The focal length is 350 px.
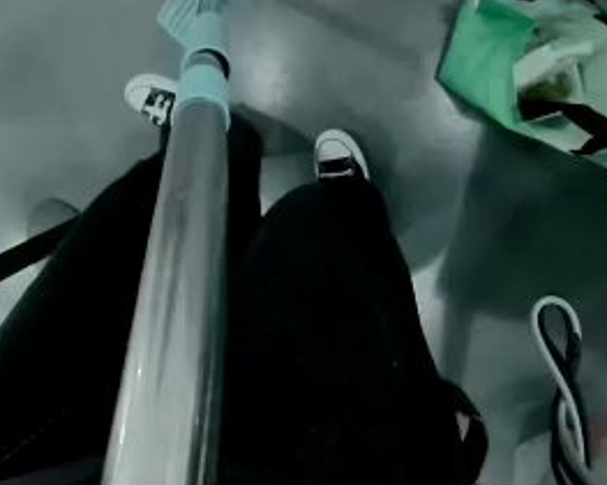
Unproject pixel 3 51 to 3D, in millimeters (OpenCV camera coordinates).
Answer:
(-984, -744, 858)

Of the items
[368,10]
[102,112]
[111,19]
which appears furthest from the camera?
[102,112]

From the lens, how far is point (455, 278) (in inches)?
32.68

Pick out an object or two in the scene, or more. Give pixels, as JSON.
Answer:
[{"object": "green bag", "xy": [536, 54]}, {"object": "silvery handle", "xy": [176, 333]}]

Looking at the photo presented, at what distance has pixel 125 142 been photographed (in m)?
0.904

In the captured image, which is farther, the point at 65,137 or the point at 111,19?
the point at 65,137

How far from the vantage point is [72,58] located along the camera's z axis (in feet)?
2.712

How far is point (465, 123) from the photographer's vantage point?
71.3 centimetres

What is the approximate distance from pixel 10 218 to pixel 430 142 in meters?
1.647

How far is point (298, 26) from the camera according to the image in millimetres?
705

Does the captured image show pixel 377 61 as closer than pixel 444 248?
Yes

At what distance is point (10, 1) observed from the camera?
773 millimetres

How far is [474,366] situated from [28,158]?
63.15 inches

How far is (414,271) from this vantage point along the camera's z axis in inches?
33.39

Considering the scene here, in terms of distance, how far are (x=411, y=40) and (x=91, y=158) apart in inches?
36.67

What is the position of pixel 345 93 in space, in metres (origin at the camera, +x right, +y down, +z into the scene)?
(0.098, -0.306, 0.743)

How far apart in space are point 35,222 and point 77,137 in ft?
1.683

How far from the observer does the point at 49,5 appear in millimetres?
765
